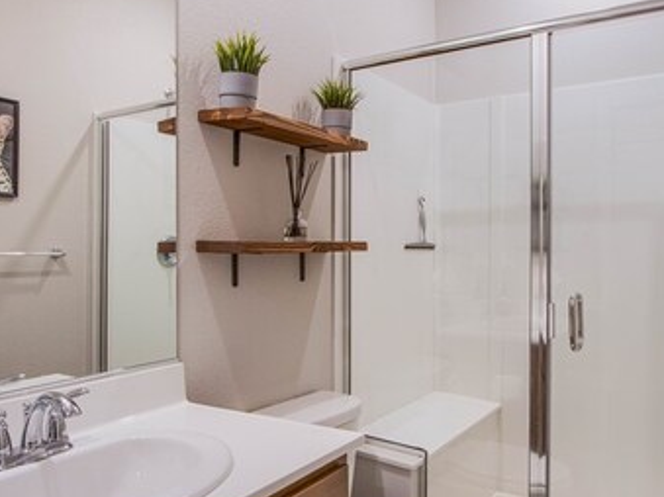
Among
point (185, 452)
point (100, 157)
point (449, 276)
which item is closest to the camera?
point (185, 452)

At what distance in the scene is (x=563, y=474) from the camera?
89.4 inches

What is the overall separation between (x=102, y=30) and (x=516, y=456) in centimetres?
201

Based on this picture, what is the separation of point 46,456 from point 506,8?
258 cm

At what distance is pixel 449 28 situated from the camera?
2.87m

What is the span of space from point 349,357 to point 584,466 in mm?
1102

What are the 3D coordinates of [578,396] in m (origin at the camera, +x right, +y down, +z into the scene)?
(1.03, 0.61, 2.31)

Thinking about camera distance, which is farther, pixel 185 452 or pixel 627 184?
pixel 627 184

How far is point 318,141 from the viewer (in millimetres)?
1798

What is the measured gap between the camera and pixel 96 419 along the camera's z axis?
1.28m

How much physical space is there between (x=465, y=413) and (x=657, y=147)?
1327 millimetres

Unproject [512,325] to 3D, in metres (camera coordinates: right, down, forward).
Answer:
(0.77, 0.33, 2.39)

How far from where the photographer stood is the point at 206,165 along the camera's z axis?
62.2 inches

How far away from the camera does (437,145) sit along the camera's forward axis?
2.67 meters

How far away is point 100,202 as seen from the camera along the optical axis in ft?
4.41

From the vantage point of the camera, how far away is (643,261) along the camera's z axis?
2.22 metres

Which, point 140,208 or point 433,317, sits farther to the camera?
point 433,317

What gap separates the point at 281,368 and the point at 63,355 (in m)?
0.74

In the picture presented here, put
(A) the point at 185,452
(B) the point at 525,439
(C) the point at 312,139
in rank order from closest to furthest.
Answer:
1. (A) the point at 185,452
2. (C) the point at 312,139
3. (B) the point at 525,439

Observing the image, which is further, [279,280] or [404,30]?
[404,30]

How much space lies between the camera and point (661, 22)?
7.28ft

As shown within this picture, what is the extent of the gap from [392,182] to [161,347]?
1279mm

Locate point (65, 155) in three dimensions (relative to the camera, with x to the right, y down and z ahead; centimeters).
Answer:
(-57, -20, 128)
